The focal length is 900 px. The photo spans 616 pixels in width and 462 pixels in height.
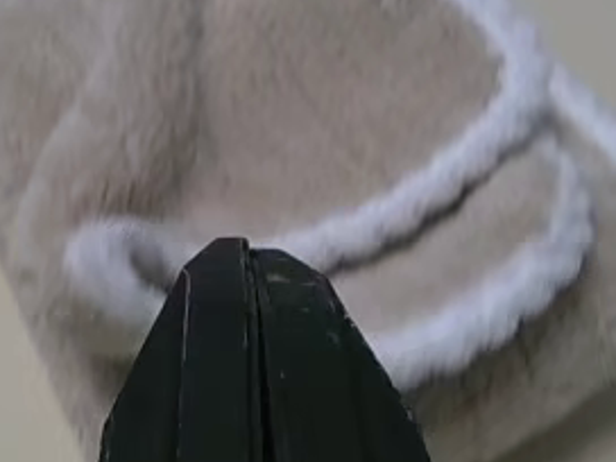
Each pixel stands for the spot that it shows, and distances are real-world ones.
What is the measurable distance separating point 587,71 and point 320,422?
8.75 inches

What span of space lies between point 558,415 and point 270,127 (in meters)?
0.080

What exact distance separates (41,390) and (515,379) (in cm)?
9.7

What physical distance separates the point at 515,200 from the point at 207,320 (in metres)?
0.084

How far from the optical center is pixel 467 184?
170 millimetres

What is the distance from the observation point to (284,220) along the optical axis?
0.179 metres

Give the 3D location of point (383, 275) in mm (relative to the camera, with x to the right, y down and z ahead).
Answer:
(13, 8, 163)

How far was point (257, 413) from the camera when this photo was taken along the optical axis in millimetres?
88

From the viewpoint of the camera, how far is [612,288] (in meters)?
0.171

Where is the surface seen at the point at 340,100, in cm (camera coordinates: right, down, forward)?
(0.7, -2.7, 18.9)

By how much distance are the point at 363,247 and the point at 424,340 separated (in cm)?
2.2

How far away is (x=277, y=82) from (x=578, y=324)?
78 mm

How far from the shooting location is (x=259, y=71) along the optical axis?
0.651 feet

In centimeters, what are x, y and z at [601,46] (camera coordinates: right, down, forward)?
(8.9, -5.7, 29.2)

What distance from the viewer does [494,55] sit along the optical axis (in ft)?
0.595

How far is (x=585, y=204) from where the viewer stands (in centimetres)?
16.7

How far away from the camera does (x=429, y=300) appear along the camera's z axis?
0.157 meters

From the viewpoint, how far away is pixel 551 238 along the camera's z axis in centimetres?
16.0
